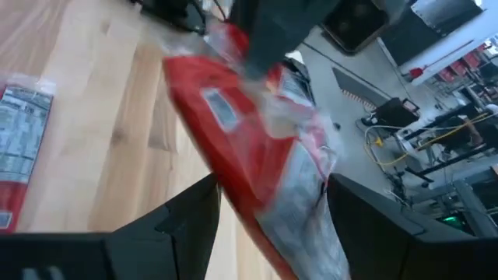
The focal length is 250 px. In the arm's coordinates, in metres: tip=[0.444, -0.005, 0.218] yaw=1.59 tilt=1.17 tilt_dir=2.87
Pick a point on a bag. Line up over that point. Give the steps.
Bag: at (257, 155)
Where the gripper would land: (276, 185)
Error right in the picture ≈ -0.016 m
Error up in the picture ≈ 0.003 m
Picture right, in the arm's axes = (cos(yaw), sin(yaw)) = (cos(1.59), sin(1.59)) = (-0.019, 1.000)
Picture up, in the arm's axes = (-sin(yaw), cos(yaw)) = (-1.000, -0.019)
Move = error right * picture right + error up * picture up = -0.016 * (-0.019, 1.000) + 0.003 * (-1.000, -0.019) = (-0.003, -0.016) m
Goal = tip + move = (0.444, -0.005) + (-0.003, -0.016) = (0.441, -0.021) m
Distance to move = sqrt((-0.003)^2 + (-0.016)^2) = 0.016 m
Lined up before the move (within 0.02 m)? 0.016 < 0.02, so yes
